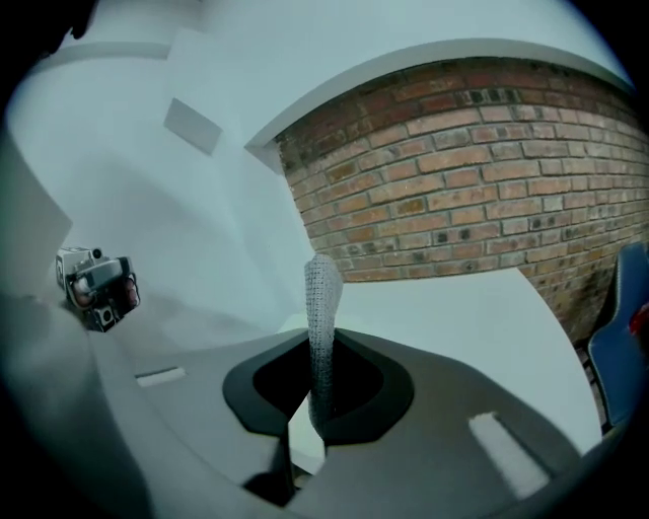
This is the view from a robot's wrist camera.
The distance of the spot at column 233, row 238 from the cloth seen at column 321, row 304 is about 596 millimeters.
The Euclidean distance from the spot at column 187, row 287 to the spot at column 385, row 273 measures 712 millimeters.
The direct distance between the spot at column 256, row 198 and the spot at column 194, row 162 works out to 298 millimeters.
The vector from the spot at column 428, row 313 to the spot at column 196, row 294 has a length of 732 millimeters.
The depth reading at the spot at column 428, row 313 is 376 millimeters.
